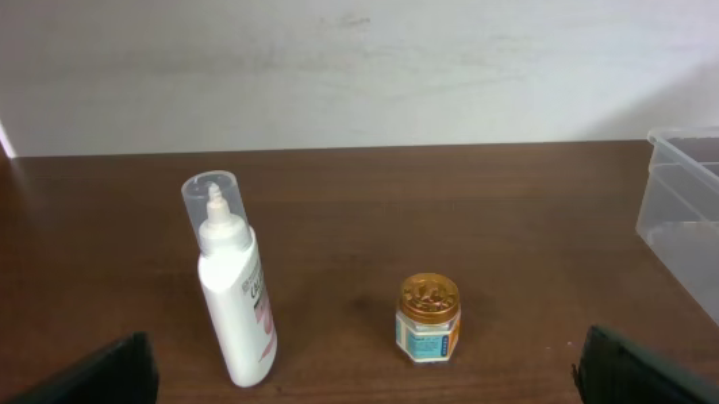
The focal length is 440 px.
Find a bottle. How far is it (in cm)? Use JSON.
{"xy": [230, 269], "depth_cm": 24.0}
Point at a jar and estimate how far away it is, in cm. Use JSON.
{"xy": [429, 303], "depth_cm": 28.3}
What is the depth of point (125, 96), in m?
0.60
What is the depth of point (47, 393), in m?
0.07
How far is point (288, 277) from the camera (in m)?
0.39
